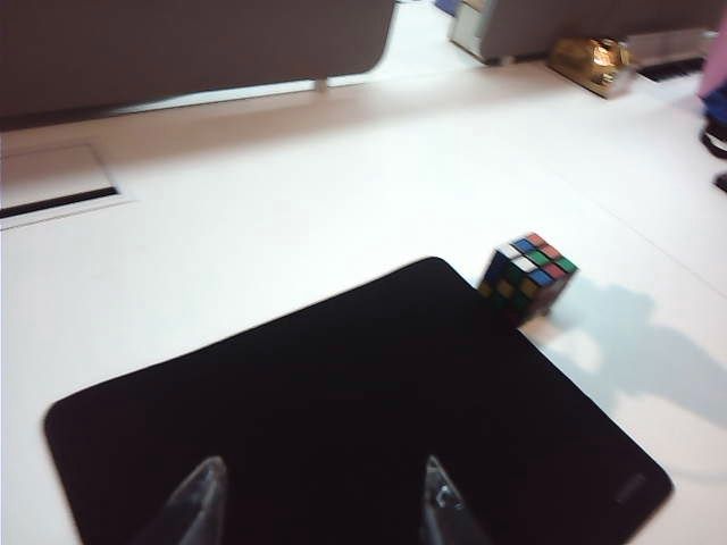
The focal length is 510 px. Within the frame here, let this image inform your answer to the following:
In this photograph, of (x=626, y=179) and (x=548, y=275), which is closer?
(x=548, y=275)

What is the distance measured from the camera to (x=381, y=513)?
337 mm

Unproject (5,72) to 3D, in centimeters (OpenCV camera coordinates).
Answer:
(-35.3, -19.4, 49.2)

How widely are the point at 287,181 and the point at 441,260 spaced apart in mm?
195

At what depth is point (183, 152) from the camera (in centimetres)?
57.7

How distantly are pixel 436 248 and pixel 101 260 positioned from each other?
1.043 ft

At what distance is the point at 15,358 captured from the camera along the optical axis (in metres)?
0.366

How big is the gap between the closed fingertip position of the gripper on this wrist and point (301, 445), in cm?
28.0

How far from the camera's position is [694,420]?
1.473 feet

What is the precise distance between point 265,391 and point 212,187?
0.255 m

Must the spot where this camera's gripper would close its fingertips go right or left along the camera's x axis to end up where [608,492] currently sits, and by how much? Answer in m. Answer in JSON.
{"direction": "right", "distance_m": 0.181}

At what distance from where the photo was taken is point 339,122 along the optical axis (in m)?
0.695

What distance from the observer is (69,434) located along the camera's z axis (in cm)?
33.4

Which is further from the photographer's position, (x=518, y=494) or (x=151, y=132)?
(x=151, y=132)

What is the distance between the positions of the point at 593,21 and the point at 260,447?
40.08 inches

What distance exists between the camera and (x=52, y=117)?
573mm

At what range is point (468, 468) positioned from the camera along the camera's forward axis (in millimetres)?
371

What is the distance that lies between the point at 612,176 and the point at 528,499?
533 millimetres

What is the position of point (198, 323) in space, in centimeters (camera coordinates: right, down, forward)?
(-14.2, 4.0, 41.8)

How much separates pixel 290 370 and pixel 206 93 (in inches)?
17.46

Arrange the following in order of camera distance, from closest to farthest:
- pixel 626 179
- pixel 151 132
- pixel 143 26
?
pixel 143 26
pixel 151 132
pixel 626 179

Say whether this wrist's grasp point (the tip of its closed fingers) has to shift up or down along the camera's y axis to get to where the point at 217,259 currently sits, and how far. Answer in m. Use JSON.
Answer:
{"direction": "up", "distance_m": 0.051}

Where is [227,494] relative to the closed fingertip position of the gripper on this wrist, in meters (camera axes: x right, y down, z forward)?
(-0.083, 0.101, 0.232)

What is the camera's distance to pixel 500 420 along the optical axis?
405 mm

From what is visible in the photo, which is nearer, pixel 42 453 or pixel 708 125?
pixel 42 453

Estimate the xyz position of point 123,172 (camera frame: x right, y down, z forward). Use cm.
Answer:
(-25.7, -10.5, 53.2)

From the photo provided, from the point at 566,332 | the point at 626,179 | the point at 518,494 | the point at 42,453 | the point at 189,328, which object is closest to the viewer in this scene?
the point at 42,453
